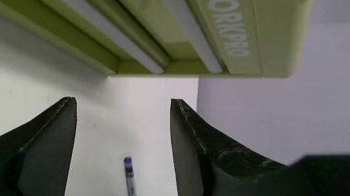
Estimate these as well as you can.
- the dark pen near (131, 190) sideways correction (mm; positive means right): +3
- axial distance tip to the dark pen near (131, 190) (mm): 70
